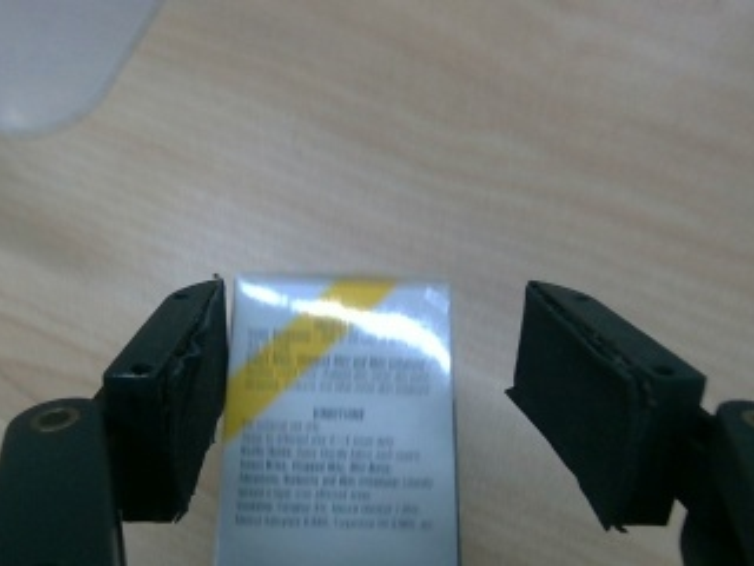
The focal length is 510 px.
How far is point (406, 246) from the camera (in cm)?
15.9
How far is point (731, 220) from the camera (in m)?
0.17
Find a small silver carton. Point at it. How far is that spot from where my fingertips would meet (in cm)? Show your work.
Where the fingertips would meet: pixel (369, 312), depth: about 11.2 cm
Small silver carton: pixel (338, 399), depth: about 10.0 cm
Ahead = object depth - fingertip depth = 10.0 - 11.2 = -1.2 cm
Right of the fingertips: about -0.7 cm
Down from the fingertips: about 1.6 cm
Total distance = sqrt(ahead^2 + right^2 + down^2) = sqrt((-1.2)^2 + (-0.7)^2 + 1.6^2) = 2.1 cm
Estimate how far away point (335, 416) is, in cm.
9.9
